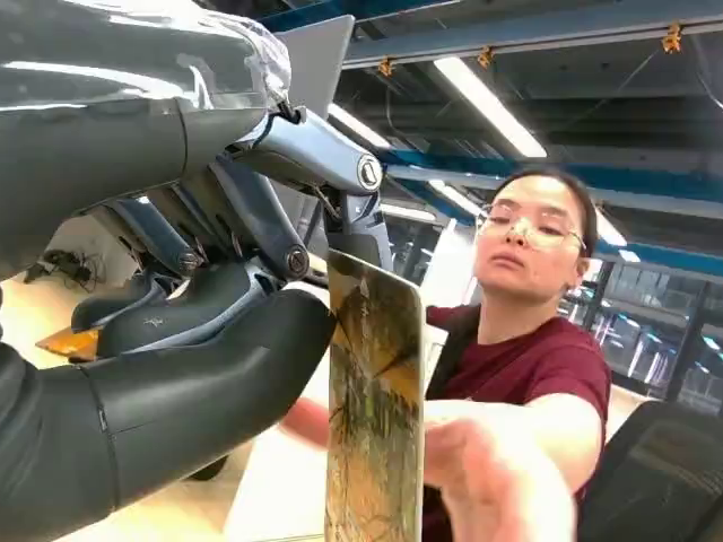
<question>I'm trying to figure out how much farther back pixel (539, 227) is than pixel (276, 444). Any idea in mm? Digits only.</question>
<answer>261</answer>
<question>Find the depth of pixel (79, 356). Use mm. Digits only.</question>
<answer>809</answer>
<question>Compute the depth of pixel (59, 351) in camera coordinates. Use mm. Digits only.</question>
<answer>795</answer>
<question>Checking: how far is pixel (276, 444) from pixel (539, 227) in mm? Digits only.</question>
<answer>492</answer>
